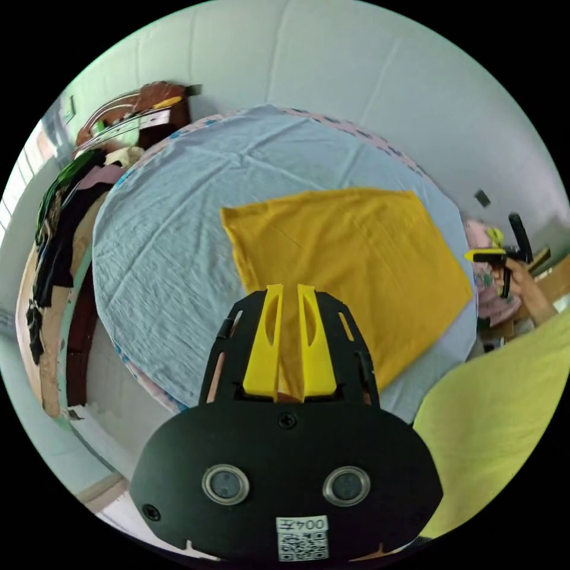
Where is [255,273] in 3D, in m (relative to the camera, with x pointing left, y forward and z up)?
(0.047, 0.247, 0.026)

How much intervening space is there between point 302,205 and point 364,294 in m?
0.204

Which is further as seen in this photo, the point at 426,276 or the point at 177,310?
the point at 426,276

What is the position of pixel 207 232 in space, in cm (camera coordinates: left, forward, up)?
(14.4, 27.5, 10.6)

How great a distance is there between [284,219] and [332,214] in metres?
0.100

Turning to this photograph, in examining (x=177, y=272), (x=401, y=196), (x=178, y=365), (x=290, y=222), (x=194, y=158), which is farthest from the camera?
(x=401, y=196)

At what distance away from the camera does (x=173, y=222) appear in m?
0.272

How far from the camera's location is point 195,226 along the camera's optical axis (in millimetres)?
276

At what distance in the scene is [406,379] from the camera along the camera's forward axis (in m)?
0.237

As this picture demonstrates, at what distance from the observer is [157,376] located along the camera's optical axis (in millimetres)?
188

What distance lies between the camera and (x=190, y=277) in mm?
246

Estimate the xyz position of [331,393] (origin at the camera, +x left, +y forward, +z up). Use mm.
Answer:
(-18, 60, -42)

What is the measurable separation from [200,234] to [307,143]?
1.570 feet

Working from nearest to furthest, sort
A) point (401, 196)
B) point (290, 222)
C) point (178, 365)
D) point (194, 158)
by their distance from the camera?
point (178, 365), point (290, 222), point (194, 158), point (401, 196)

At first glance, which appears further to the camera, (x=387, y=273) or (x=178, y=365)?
(x=387, y=273)

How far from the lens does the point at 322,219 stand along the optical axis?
0.982ft

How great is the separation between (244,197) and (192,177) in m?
0.166

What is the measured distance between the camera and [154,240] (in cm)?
25.6

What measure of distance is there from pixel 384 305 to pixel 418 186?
2.001ft

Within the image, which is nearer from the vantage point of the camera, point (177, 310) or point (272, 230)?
point (177, 310)

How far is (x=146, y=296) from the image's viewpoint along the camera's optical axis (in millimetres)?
223

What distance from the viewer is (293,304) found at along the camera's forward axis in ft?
0.797

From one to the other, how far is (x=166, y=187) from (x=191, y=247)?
221 millimetres
